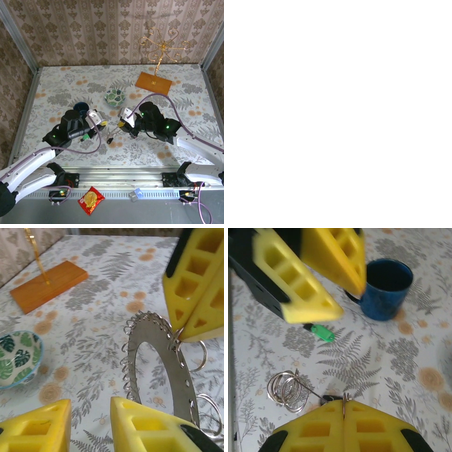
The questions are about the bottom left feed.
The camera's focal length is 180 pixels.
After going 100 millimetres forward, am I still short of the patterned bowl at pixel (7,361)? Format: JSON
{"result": true}
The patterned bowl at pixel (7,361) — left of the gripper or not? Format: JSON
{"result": true}
